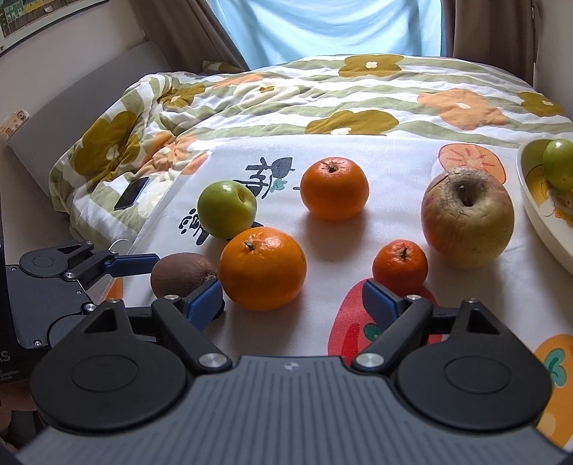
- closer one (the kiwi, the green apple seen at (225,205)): the kiwi
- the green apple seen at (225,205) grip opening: 5 centimetres
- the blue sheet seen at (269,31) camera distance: 128 centimetres
